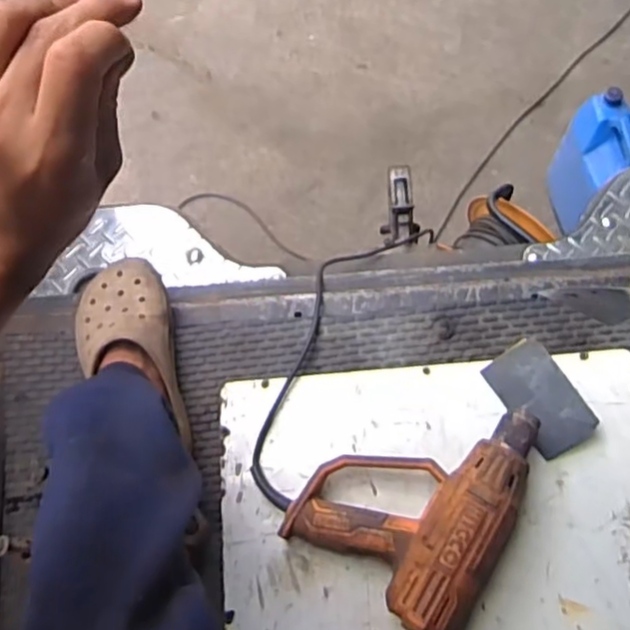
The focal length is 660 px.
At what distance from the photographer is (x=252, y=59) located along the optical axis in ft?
6.860

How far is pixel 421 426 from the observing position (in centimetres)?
72.0

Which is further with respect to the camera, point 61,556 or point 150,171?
point 150,171

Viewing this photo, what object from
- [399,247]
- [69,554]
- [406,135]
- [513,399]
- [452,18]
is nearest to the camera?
[69,554]

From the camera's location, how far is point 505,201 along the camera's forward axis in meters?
1.377

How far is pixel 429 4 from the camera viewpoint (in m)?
2.085

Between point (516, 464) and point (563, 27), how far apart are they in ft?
6.160

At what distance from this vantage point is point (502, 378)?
723 mm

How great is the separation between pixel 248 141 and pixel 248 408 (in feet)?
4.463

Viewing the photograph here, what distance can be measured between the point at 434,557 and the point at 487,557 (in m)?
0.050

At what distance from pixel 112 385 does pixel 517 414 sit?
1.294 feet

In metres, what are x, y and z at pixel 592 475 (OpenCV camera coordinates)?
(0.293, 0.170, 0.696)

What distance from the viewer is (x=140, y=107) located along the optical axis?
2.026 meters

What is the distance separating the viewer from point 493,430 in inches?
27.08

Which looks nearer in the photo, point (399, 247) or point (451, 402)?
point (451, 402)

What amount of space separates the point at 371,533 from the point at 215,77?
5.794 feet

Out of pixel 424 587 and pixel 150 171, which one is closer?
pixel 424 587

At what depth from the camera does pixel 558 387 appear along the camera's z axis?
706 mm

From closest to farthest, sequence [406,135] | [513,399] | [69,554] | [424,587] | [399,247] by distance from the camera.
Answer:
[69,554], [424,587], [513,399], [399,247], [406,135]

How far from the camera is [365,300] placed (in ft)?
2.611

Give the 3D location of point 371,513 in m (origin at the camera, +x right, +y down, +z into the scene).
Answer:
(0.057, 0.197, 0.664)

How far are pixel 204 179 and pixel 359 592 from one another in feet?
4.728

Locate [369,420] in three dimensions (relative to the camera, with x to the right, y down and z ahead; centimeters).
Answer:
(6.1, 11.6, 73.1)
